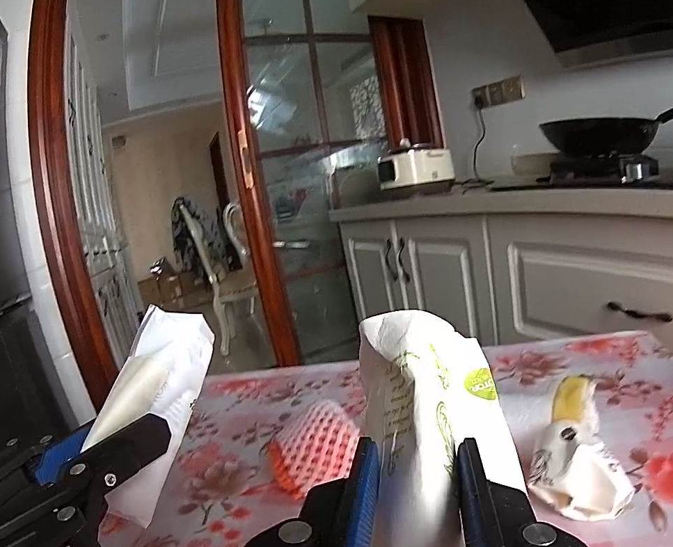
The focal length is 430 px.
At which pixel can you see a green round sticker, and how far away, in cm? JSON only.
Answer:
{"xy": [481, 384], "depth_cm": 12.5}

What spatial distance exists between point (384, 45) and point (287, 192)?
2.635 ft

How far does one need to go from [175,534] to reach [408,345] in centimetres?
32.6

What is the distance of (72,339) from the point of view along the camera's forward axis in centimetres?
126.4

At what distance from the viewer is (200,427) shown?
0.523 metres

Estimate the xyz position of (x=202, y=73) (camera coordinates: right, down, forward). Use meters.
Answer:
(-1.670, -2.422, 4.599)

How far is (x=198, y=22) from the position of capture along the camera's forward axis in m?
3.291

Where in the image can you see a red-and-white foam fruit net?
(310, 452)

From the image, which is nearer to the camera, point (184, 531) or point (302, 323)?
point (184, 531)

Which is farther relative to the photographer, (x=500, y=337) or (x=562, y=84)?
(x=562, y=84)

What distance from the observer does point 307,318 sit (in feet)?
5.890

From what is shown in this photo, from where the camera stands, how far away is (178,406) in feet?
0.593

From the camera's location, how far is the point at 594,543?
203 mm

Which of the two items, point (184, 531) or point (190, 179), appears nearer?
point (184, 531)

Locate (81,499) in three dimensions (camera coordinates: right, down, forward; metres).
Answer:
(-0.090, 0.068, 0.111)

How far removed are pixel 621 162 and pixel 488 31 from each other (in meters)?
0.953

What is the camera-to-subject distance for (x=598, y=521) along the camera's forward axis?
0.722 feet

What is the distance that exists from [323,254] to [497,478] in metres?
1.714

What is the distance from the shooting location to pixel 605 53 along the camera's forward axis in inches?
36.20
